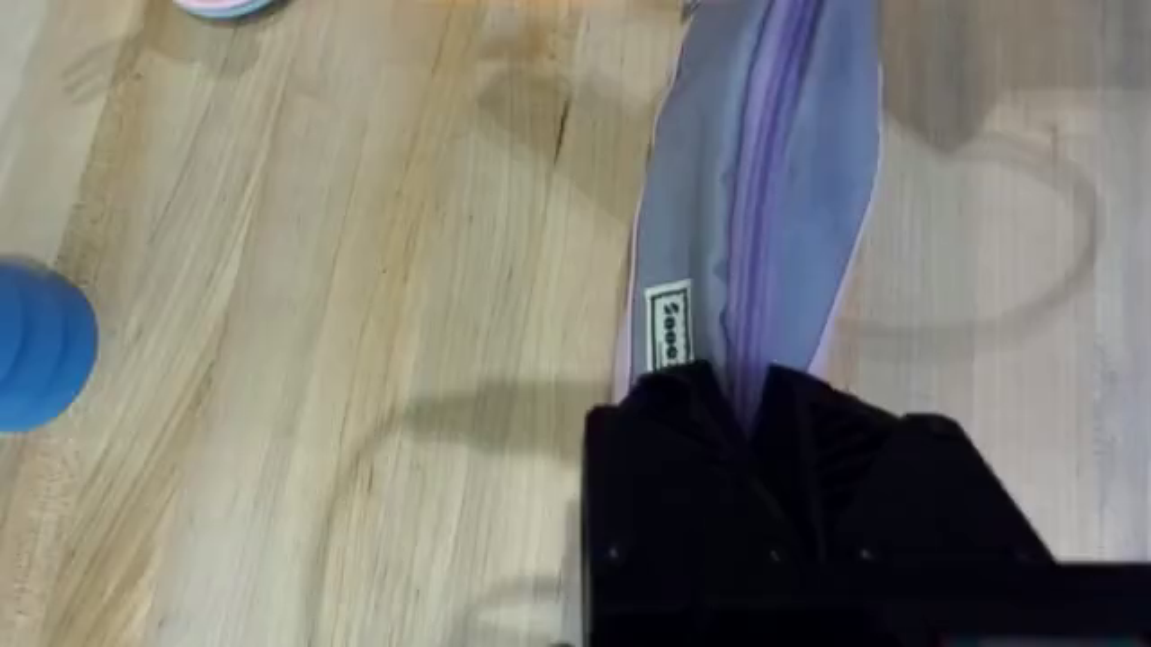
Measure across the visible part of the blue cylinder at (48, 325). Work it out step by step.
Actual span ≈ 6.7 cm
Endpoints: (48, 270), (48, 421)
Apparent span = 421 − 270 = 151 px
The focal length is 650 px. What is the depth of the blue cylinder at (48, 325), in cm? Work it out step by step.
Distance = focal length × actual span ÷ apparent span = 650 × 6.7 ÷ 151 = 28.8 cm
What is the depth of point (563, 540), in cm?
26.5
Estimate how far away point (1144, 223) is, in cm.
27.0
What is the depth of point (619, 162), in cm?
29.4
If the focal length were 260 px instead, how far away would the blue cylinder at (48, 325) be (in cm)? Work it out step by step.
Distance = focal length × actual span ÷ apparent span = 260 × 6.7 ÷ 151 = 11.5 cm
